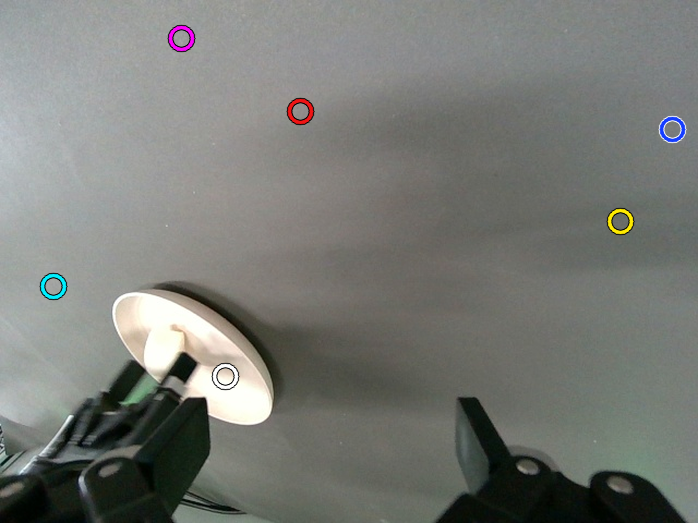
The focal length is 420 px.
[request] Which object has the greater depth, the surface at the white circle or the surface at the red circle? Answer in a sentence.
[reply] Checking the surface at the white circle against the surface at the red circle, the farther from the camera turns out to be the surface at the white circle.
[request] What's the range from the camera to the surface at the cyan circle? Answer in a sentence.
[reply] The z-distance from the camera to the surface at the cyan circle is 52.1cm.
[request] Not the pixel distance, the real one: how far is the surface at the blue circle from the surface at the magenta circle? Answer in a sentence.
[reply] Measured in 3D, the distance from the surface at the blue circle to the surface at the magenta circle is 25.5cm.
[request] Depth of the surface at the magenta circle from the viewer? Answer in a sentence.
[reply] The depth of the surface at the magenta circle is 24.3cm.
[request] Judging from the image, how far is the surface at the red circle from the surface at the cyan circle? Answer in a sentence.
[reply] From the surface at the red circle to the surface at the cyan circle it is 45.6cm.
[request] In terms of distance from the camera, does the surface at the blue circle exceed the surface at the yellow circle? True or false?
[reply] false
